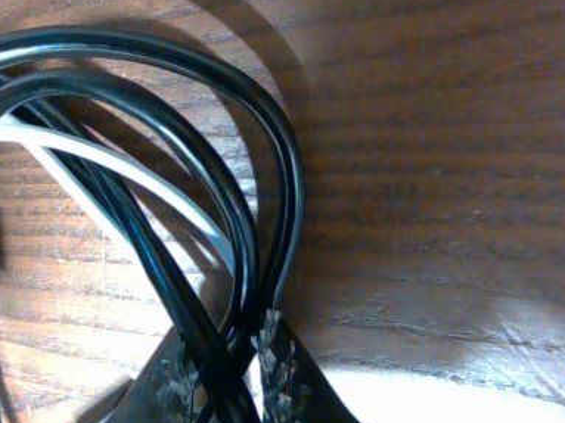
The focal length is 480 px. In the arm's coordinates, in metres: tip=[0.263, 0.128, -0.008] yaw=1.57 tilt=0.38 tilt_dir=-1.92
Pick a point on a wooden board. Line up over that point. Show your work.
Wooden board: at (475, 61)
Going straight down, the gripper lands at: (218, 374)
Error right in the picture ≈ 0.037 m
Error up in the picture ≈ 0.061 m
Picture right, in the arm's axes = (cos(yaw), sin(yaw)) = (cos(1.57), sin(1.57)) = (0.001, 1.000)
Picture up, in the arm's axes = (-sin(yaw), cos(yaw)) = (-1.000, 0.001)
Move = error right × picture right + error up × picture up = 0.037 × (0.001, 1.000) + 0.061 × (-1.000, 0.001) = (-0.061, 0.037) m
Target = tip + move = (0.263, 0.128) + (-0.061, 0.037) = (0.202, 0.165) m
Length of the move = √((-0.061)² + 0.037²) = 0.071 m
Already lined up (within 0.02 m)? 0.071 ≥ 0.02, so no
